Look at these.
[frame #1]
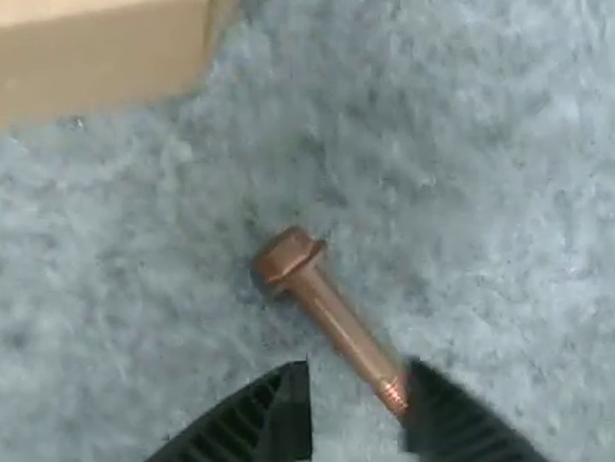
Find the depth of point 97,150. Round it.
17 centimeters from the camera.
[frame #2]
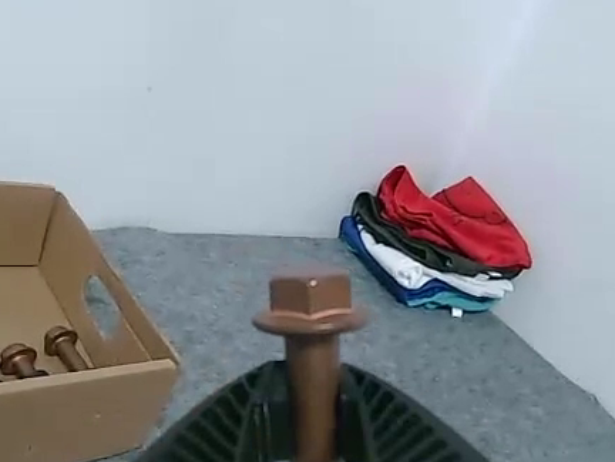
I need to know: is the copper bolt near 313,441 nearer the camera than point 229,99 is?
Yes.
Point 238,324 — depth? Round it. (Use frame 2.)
Maybe 53 centimeters.
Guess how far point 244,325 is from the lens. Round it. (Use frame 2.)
Depth: 53 centimeters.
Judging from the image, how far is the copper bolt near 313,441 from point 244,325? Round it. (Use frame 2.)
~42 centimeters
